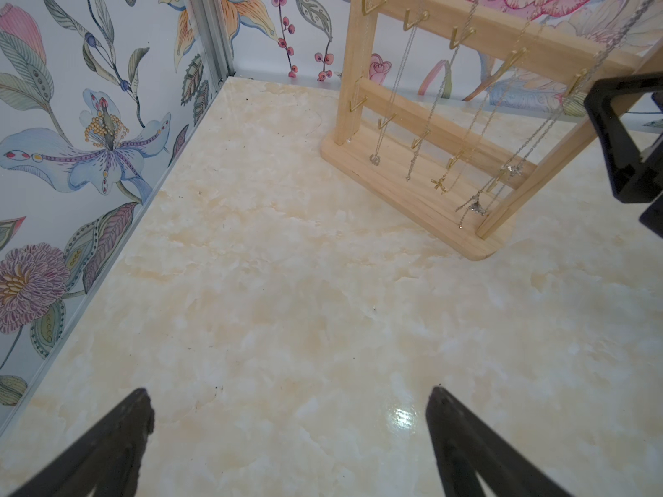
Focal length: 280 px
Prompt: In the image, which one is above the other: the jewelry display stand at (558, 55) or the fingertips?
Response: the jewelry display stand at (558, 55)

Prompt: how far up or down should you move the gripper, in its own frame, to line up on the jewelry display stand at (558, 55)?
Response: up by 4 inches

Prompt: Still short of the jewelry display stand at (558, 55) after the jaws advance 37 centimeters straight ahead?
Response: nope

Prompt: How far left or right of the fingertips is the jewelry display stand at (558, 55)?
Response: right by 7 inches

